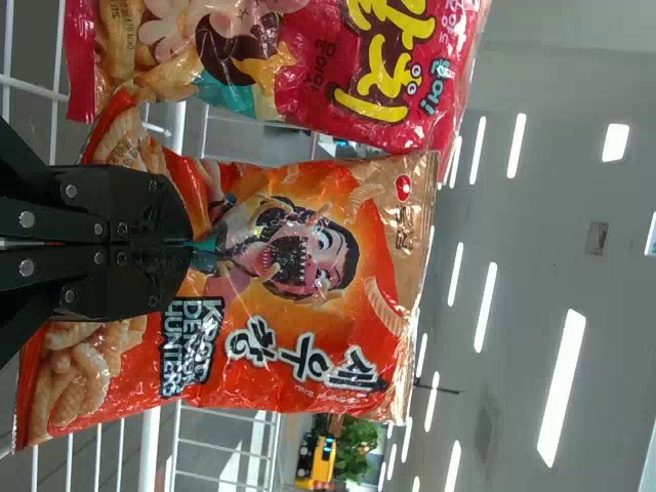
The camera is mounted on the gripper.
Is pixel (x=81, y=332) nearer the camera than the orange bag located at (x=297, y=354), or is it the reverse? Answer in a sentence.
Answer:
Looking at pixel (x=81, y=332) and the orange bag located at (x=297, y=354), the camera sits closer to pixel (x=81, y=332).
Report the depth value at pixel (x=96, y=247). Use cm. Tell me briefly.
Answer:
Pixel (x=96, y=247) is at a depth of 12.9 centimetres.
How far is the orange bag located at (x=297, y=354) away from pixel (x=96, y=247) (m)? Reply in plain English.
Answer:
Straight-line distance, the orange bag located at (x=297, y=354) to pixel (x=96, y=247): 0.119 metres.
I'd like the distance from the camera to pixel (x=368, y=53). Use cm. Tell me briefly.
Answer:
The depth of pixel (x=368, y=53) is 19.8 centimetres.
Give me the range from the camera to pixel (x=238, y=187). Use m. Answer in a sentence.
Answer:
Seen from the camera, pixel (x=238, y=187) lies at a depth of 0.197 metres.
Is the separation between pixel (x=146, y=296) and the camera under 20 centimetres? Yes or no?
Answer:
yes
